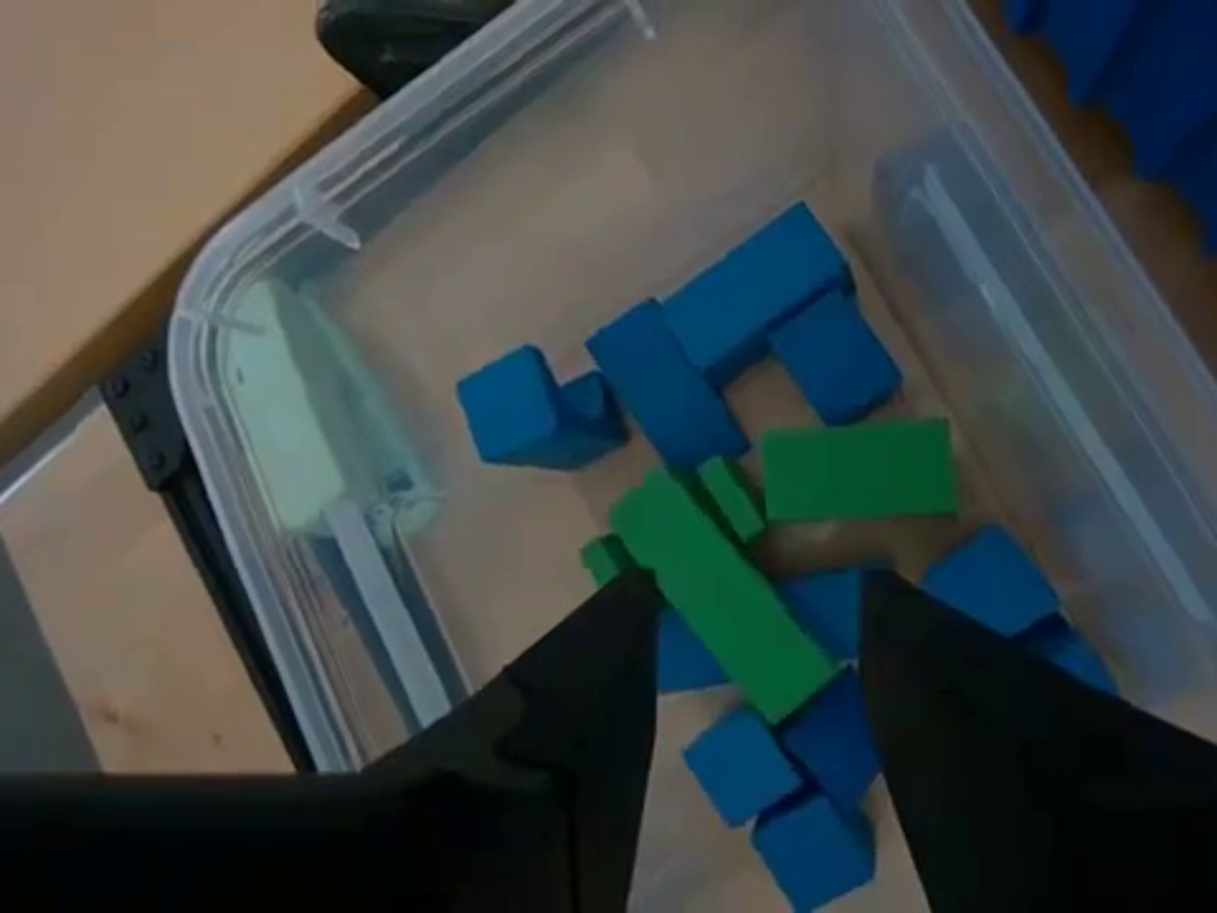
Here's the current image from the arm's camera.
**Pushing it toward the image centre, which direction does the blue block @ (x=827, y=346) go: right or left?**
Left.

**A scan reads the image's pixels row by row starting from the top. Which does it reach first, the green plastic block @ (x=726, y=483) or the blue block @ (x=827, y=346)?**
The blue block.

